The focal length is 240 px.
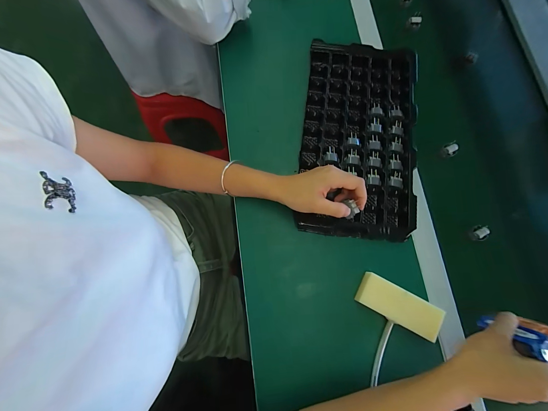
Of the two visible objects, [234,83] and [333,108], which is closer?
[333,108]

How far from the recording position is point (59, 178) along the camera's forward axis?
0.203 metres

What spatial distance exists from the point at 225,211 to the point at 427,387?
452 mm

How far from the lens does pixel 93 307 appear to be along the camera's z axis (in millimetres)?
198

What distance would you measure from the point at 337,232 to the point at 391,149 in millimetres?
176

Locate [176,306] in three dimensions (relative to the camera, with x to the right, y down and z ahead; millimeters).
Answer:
(-123, 127, 304)

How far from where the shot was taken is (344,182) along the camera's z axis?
34.1 centimetres

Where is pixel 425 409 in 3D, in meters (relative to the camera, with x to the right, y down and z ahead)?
(0.179, 0.240, 0.285)

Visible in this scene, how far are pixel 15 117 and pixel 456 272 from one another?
104.7 cm

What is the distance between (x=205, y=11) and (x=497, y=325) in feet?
2.083

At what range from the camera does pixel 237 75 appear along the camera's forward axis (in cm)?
67.1

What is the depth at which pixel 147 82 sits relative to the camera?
708 mm

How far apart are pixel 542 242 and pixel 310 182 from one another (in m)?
0.793

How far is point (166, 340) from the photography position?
0.270 m

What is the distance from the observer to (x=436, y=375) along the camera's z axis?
305mm

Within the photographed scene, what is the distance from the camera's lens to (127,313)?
0.227 m

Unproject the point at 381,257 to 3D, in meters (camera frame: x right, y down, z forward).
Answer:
(0.179, 0.087, 0.405)

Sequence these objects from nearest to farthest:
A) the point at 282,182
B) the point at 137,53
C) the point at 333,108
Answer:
the point at 282,182 → the point at 333,108 → the point at 137,53

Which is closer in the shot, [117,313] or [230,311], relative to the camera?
[117,313]

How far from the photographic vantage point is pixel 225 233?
1.823 ft

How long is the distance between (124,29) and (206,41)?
25.1 centimetres

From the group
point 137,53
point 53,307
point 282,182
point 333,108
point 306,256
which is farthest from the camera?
point 137,53

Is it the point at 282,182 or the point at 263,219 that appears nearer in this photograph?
the point at 282,182
